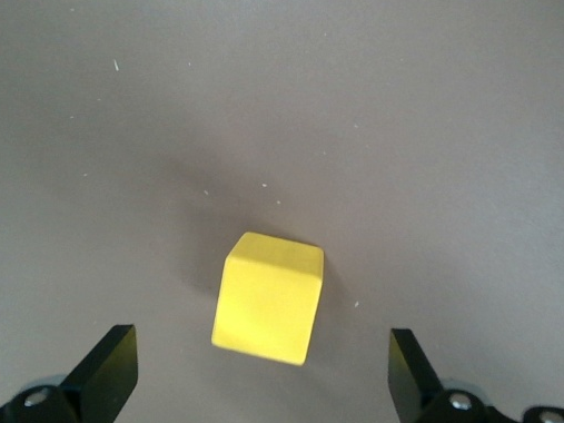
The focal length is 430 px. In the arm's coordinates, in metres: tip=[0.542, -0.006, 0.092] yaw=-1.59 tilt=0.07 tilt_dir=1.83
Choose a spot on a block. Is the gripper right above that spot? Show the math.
Block: at (268, 297)
Where the gripper would land: (278, 295)
Error right in the picture ≈ -0.004 m
Error up in the picture ≈ -0.002 m
Picture right, in the arm's axes = (cos(yaw), sin(yaw)) = (cos(-1.59), sin(-1.59)) = (-0.019, -1.000)
Picture up, in the arm's axes = (-sin(yaw), cos(yaw)) = (1.000, -0.019)
Move = error right × picture right + error up × picture up = -0.004 × (-0.019, -1.000) + (-0.002) × (1.000, -0.019) = (-0.002, 0.004) m
Goal = tip + move = (0.542, -0.006) + (-0.002, 0.004) = (0.540, -0.002) m
Distance to move = √((-0.002)² + 0.004²) = 0.004 m
Lined up (within 0.02 m)? 0.004 < 0.02, so yes
